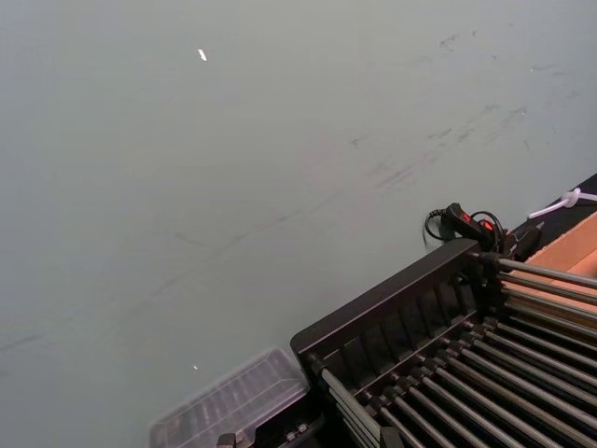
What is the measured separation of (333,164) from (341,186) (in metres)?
0.029

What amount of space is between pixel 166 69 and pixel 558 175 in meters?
0.610

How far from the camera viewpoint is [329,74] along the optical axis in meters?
0.396

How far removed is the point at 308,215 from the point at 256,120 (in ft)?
0.404

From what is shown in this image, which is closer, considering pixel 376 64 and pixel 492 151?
pixel 376 64

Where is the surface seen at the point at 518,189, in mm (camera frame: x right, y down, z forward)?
(338, -54, 575)

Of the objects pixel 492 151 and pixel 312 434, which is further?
pixel 492 151

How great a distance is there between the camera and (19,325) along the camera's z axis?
1.216ft

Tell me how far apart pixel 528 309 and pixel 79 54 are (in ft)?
1.595

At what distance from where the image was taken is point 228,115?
1.217 feet

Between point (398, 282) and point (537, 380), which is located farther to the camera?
point (398, 282)

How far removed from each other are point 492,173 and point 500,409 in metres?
0.351

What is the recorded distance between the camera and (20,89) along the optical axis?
0.312 metres

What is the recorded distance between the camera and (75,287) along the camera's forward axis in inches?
14.74

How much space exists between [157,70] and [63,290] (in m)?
0.238

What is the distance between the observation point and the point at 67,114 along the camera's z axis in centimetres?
32.9

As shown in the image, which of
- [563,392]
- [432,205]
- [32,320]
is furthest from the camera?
[432,205]

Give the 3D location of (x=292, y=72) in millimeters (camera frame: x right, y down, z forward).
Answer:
(-10, -156, 379)

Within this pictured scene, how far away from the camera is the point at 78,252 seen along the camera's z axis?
36.6cm

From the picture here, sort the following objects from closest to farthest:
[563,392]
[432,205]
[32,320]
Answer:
[563,392], [32,320], [432,205]

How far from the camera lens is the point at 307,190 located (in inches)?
16.87

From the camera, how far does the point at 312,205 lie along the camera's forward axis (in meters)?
0.436

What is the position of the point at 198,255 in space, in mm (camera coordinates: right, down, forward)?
(-113, 34, 403)
